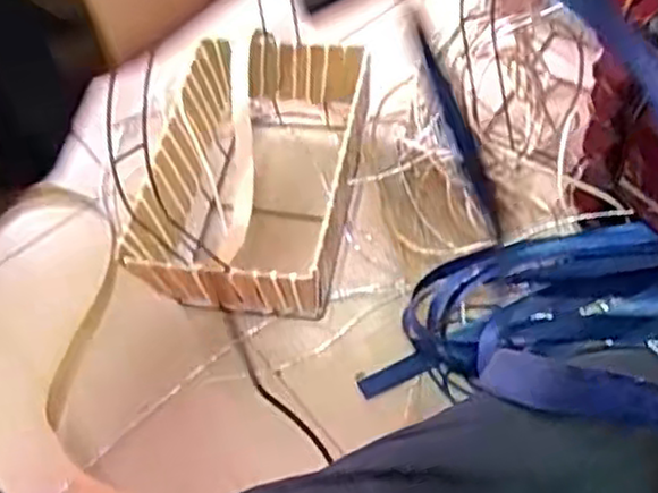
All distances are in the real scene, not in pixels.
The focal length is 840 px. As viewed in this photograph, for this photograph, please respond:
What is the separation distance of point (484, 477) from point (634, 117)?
1.690 ft

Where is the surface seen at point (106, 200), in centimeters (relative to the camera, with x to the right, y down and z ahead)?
(-29.1, -6.2, 114.7)

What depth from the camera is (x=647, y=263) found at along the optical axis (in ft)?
2.981

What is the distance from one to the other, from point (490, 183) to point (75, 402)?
0.581 metres

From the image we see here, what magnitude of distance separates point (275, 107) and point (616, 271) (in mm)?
514

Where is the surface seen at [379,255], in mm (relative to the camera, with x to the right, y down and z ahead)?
(66, 11, 1075)

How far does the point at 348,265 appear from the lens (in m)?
1.079

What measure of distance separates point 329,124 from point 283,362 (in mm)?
355

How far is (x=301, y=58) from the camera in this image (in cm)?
108.0

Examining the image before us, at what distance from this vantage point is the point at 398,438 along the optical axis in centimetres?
48.4

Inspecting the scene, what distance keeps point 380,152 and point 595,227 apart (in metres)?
0.352

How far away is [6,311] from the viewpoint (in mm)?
1122

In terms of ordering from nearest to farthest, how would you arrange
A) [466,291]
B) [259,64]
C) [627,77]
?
[627,77] → [466,291] → [259,64]

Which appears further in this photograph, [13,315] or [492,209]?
[13,315]

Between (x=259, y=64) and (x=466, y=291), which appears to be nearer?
(x=466, y=291)

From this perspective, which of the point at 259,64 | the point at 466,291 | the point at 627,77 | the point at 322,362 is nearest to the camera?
the point at 627,77

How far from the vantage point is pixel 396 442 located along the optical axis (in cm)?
48.3

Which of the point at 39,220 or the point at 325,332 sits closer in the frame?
the point at 325,332

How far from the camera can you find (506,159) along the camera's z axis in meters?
0.973

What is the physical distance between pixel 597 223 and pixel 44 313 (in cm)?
69.6

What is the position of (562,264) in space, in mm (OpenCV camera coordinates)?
(261, 20, 918)

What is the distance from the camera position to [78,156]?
1.112 m

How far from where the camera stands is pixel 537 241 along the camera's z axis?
92.7 centimetres
